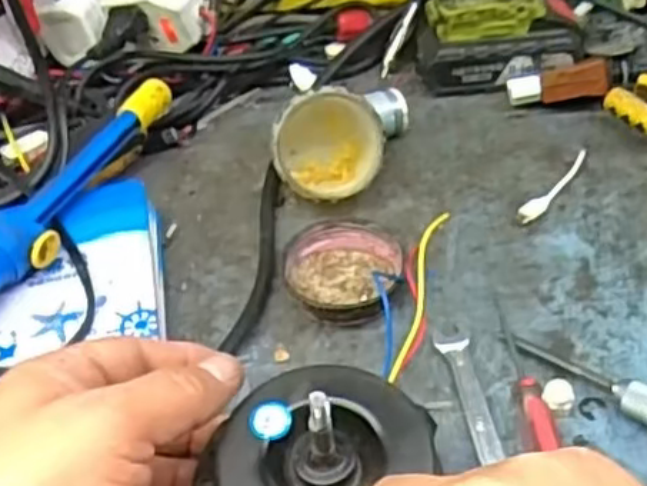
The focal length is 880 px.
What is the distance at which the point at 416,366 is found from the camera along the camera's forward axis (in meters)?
0.419

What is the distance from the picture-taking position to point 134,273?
43.7 cm

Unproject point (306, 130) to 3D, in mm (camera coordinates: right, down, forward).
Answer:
(-10, -65, 509)

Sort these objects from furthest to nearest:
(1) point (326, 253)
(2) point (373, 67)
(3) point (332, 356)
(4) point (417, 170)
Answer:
(2) point (373, 67) > (4) point (417, 170) > (1) point (326, 253) > (3) point (332, 356)

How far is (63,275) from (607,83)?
339 mm

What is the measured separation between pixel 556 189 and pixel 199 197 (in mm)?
207

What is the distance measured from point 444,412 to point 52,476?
19.7 centimetres

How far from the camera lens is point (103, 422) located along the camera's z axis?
0.879ft

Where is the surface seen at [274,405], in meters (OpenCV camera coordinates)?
(-0.018, 0.061, 0.330)

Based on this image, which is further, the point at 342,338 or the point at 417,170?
the point at 417,170

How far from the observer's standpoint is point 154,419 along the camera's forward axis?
28.1cm

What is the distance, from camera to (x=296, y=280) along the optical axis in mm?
453

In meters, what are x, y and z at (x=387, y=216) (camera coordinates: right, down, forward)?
(0.036, -0.015, 0.496)

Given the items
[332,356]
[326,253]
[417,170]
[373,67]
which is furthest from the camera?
[373,67]

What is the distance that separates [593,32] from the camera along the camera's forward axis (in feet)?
1.902

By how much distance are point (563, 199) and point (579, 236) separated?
0.030 metres

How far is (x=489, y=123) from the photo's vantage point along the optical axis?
21.75 inches

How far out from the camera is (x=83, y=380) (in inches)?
12.21

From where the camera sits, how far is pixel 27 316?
0.422 m

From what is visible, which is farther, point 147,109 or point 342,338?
point 147,109

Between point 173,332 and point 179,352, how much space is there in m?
0.100

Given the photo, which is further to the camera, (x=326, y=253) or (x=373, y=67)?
(x=373, y=67)

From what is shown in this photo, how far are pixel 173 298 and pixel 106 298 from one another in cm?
4.8
